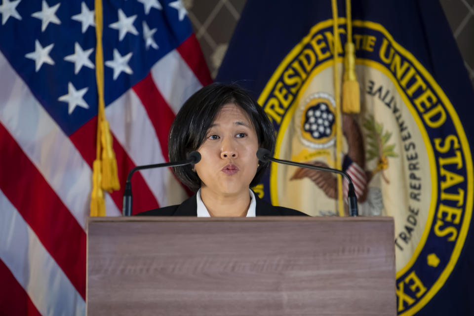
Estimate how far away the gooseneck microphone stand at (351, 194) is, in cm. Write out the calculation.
Edge pixels: (259, 148), (358, 208)
Real size ≈ 33.2 cm
Size in the image = √((358 − 259)² + (208 − 148)²) = 116 px
Focal length ≈ 2320 px
Depth = focal length × real size / size in the image = 2320 × 33.2 / 116 = 664.0 cm
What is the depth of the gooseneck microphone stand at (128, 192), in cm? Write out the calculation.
Edge pixels: (122, 214), (199, 152)
Real size ≈ 28.1 cm
Size in the image = √((199 − 122)² + (214 − 152)²) = 99 px
Depth = focal length × real size / size in the image = 2320 × 28.1 / 99 = 658.5 cm
